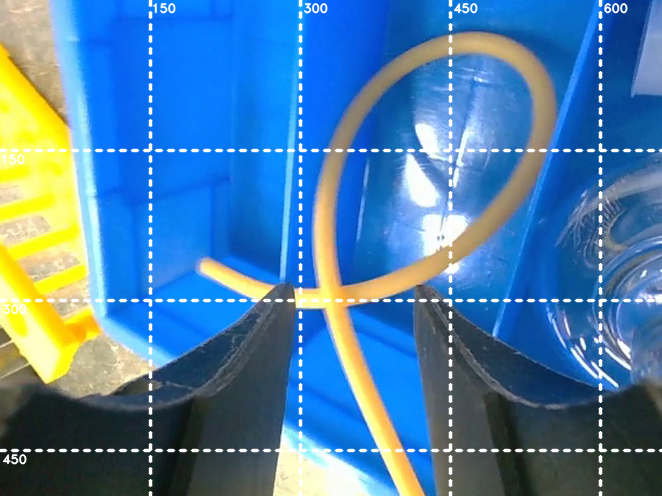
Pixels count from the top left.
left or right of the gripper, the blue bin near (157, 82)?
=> Left.
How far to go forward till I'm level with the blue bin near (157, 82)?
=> 9.6cm.
